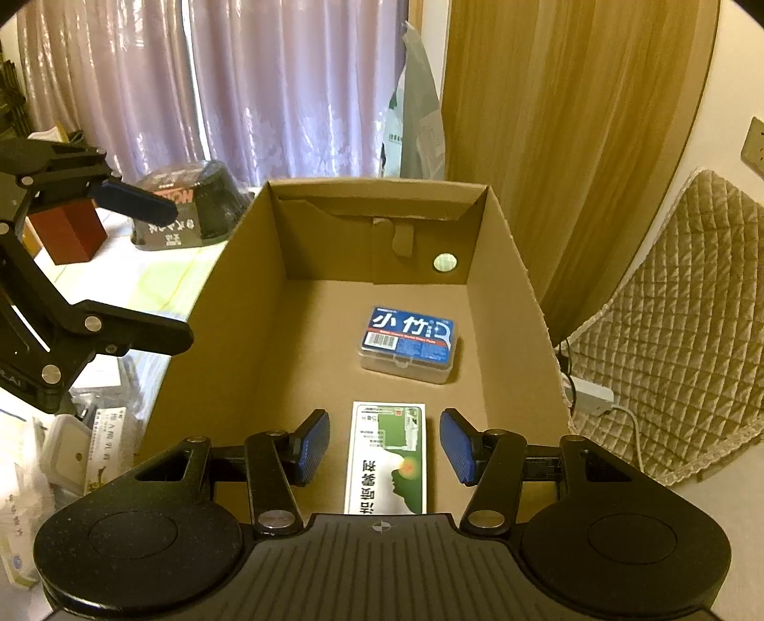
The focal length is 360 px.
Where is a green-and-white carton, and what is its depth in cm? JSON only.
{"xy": [386, 459], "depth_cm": 23.9}
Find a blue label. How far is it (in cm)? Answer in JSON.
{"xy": [408, 347], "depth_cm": 30.0}
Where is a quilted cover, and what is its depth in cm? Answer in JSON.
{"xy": [669, 335], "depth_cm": 47.1}
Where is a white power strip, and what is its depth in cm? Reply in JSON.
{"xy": [590, 394], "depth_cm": 59.5}
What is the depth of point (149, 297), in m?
0.38
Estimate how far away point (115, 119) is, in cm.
101.5
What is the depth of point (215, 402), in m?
0.22
